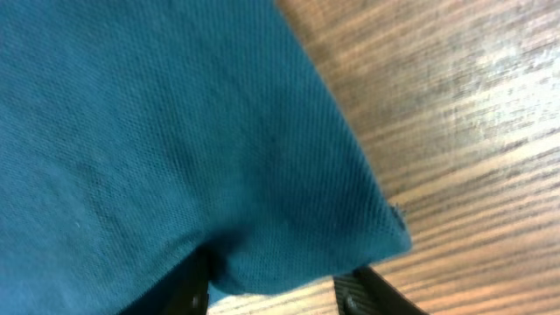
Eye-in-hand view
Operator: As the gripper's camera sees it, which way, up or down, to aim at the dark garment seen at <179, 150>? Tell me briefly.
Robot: That's a move up.
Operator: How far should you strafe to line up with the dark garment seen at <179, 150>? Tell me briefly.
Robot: Roughly 2.5 centimeters left for the dark garment seen at <179, 150>.
